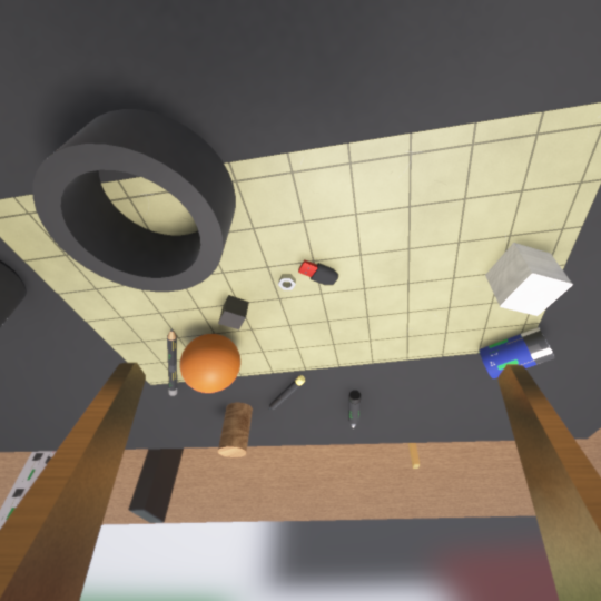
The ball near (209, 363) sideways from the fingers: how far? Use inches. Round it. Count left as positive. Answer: 4
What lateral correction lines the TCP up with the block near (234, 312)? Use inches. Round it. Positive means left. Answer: 3
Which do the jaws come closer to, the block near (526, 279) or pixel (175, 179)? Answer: pixel (175, 179)
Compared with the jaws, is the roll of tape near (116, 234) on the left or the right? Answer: left
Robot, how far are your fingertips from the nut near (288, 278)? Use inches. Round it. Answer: 8
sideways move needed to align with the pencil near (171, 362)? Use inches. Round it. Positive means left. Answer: 7
